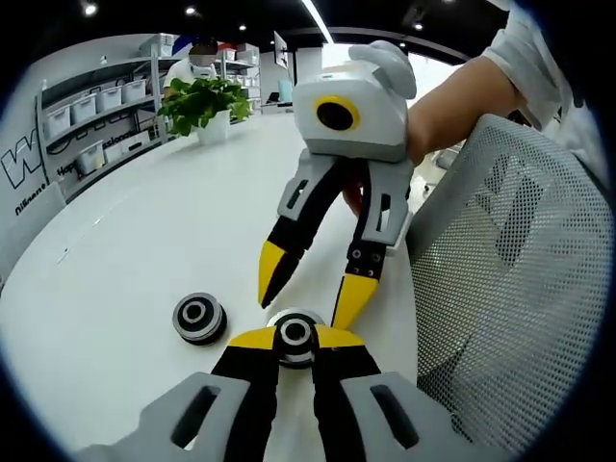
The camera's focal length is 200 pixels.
Seen from the camera, the spot at pixel (347, 267) lies at a depth of 124 millimetres.
Seen from the camera, the wheel seen at (294, 329) lies at a depth of 126 millimetres.
Seen from the camera, the spot at pixel (446, 262) lies at a depth of 177 millimetres.
Seen from the camera, the spot at pixel (274, 237) lies at a depth of 152 millimetres.
Seen from the camera, the spot at pixel (476, 215) lies at a depth of 152 millimetres.
Seen from the camera, the spot at pixel (275, 225) lies at a depth of 155 millimetres.
The distance from the camera to the spot at pixel (326, 97) is 95 millimetres.
The estimated depth of the spot at pixel (397, 89) from the camera is 94 millimetres.
